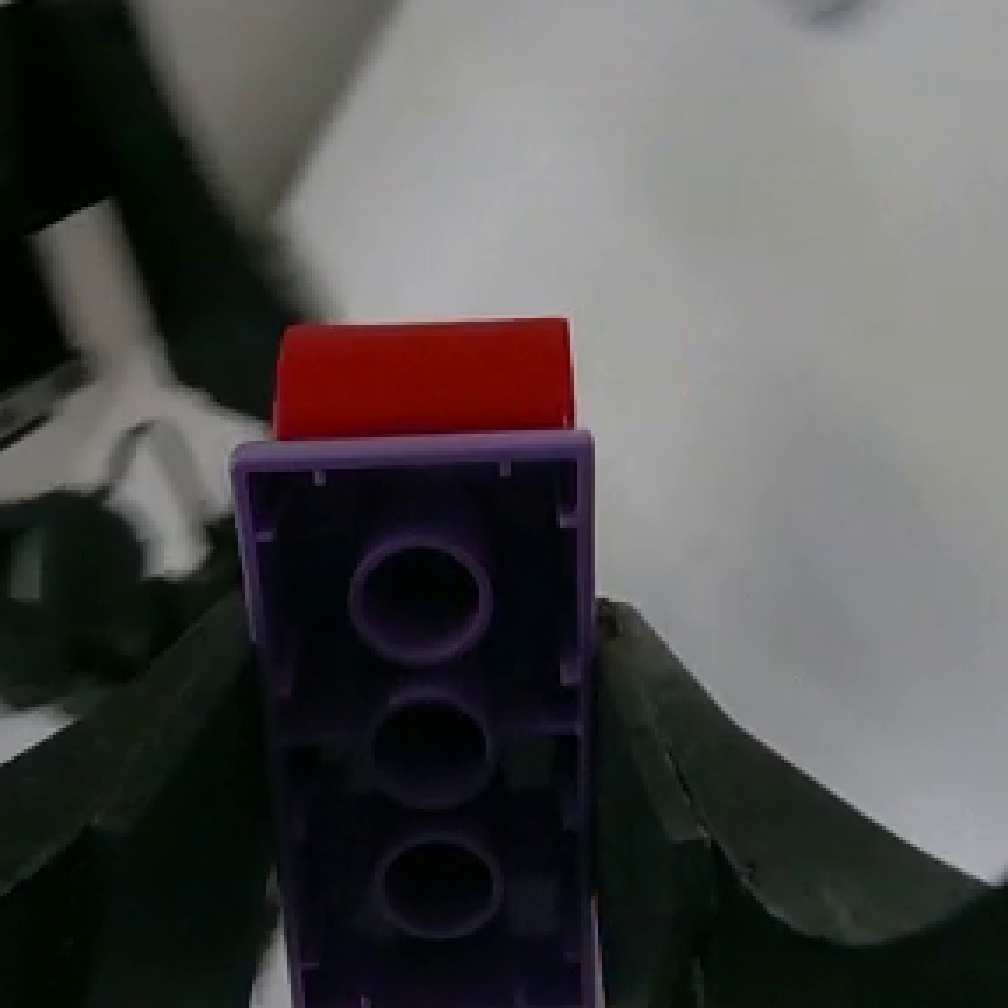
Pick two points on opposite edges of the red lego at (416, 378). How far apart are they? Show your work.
Actual size ≈ 2.7 cm
Edges: (279, 384), (573, 373)
Apparent size = √((573 - 279)² + (384 - 373)²) = 294 px
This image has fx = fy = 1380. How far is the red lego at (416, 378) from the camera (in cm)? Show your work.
Depth = focal length · actual size / apparent size = 1380 · 2.7 / 294 = 12.7 cm
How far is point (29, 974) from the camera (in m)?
0.066
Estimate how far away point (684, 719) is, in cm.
10.4
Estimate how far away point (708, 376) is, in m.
0.466
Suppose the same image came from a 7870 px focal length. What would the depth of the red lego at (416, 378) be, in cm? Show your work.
Depth = focal length · actual size / apparent size = 7870 · 2.7 / 294 = 72.3 cm
